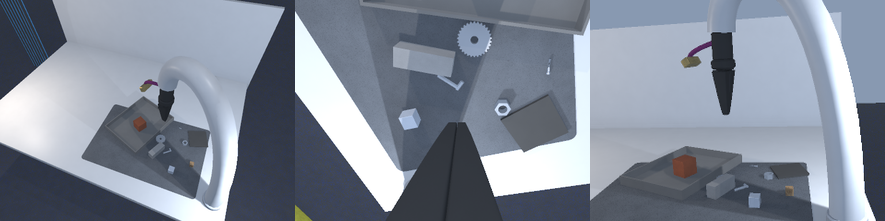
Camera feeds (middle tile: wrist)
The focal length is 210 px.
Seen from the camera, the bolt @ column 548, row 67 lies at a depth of 32.8 cm.
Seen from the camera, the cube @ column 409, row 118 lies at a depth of 39.3 cm.
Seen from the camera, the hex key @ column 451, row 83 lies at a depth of 36.7 cm.
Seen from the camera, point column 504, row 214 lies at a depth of 163.9 cm.
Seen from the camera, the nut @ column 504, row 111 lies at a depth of 37.9 cm.
